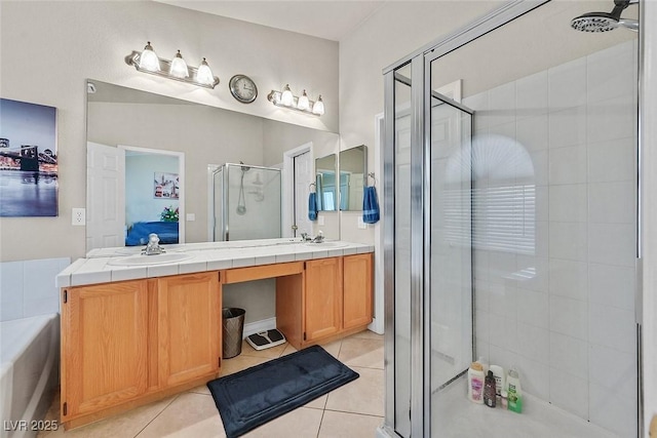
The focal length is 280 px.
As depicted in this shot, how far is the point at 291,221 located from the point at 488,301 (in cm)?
179

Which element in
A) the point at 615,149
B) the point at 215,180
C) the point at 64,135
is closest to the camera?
the point at 615,149

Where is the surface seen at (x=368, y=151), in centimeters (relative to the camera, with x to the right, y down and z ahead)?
(39, -66, 275)

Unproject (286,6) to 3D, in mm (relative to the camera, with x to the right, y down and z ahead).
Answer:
(-358, -1832, 2426)

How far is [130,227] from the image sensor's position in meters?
2.02

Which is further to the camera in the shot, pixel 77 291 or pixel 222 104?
pixel 222 104

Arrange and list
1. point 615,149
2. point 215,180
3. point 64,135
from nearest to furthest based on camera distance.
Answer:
point 615,149, point 64,135, point 215,180

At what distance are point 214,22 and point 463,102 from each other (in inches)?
83.2

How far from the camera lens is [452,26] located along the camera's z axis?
2.04 meters

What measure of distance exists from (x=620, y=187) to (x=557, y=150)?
34cm

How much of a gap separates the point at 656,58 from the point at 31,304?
8.68 feet

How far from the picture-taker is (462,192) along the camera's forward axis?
170cm

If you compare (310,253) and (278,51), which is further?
(278,51)

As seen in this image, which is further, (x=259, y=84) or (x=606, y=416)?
(x=259, y=84)

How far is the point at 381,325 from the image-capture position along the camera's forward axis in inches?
104

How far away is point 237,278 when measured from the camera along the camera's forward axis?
1948mm

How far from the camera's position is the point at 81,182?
1845mm

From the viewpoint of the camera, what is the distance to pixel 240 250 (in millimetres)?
2330

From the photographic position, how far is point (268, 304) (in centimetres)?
271

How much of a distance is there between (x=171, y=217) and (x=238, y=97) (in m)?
1.19

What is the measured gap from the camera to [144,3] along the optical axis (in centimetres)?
206

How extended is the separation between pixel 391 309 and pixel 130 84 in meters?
2.32

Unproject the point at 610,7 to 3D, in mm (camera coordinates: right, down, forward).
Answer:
(1273, -956, 1271)
